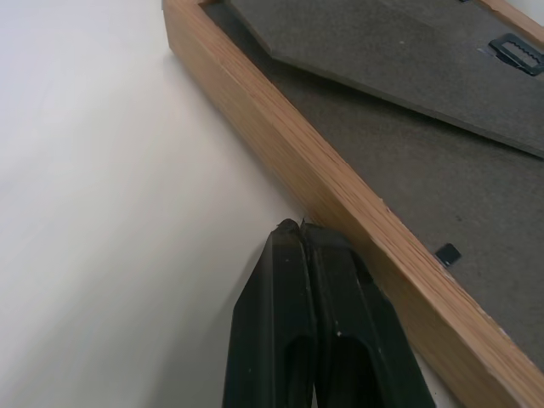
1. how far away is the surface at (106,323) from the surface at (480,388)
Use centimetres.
Roughly 9.3 centimeters
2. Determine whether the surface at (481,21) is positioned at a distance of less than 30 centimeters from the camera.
Yes
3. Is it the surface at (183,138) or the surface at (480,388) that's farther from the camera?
The surface at (183,138)
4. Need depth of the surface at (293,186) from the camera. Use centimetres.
Roughly 9.7 centimeters
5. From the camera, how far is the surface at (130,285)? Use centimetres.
Roughly 9.1 centimeters
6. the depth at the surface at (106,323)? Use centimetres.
Roughly 8.6 centimeters
